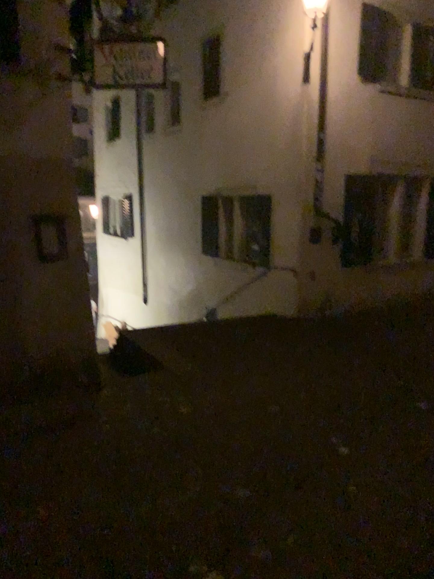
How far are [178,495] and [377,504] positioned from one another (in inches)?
50.9

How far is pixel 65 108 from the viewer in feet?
14.8

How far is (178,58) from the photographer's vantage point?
15.3ft

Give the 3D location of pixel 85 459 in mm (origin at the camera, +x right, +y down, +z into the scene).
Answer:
(-942, 1217, 3458)

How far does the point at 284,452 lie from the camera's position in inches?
152

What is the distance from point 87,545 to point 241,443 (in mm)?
1684

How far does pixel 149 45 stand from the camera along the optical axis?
442 centimetres

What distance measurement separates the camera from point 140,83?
4.57 m

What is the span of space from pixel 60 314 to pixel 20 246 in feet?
2.55

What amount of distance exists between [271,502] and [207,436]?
3.37ft

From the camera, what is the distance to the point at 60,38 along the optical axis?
14.2 ft

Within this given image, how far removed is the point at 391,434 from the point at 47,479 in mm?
2901

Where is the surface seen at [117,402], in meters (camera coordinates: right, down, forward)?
(-0.97, 1.11, 4.70)

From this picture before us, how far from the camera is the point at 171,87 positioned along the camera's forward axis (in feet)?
15.1

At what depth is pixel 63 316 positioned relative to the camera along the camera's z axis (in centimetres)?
465

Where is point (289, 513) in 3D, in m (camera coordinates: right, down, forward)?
(0.45, 1.39, 3.00)

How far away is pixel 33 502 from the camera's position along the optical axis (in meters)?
2.83

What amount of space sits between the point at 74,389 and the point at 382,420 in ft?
10.1
